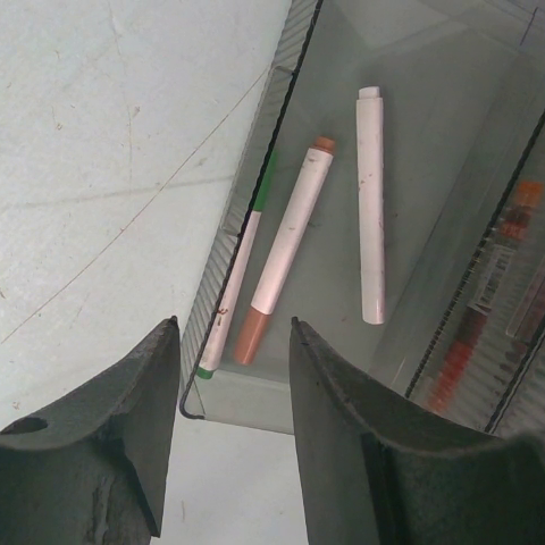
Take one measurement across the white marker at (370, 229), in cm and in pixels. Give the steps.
Actual size ~ 12.2 cm
Edges: (369, 88), (371, 324)
Apparent size = sqrt((371 - 369)**2 + (324 - 88)**2) = 236 px
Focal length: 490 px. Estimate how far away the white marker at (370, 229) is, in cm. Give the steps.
Distance = focal length * actual size / apparent size = 490 * 12.2 / 236 = 25.3 cm
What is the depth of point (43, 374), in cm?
25.7
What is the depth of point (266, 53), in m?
0.237
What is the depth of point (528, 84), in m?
0.261
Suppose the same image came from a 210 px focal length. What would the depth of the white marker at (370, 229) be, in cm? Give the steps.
Distance = focal length * actual size / apparent size = 210 * 12.2 / 236 = 10.9 cm
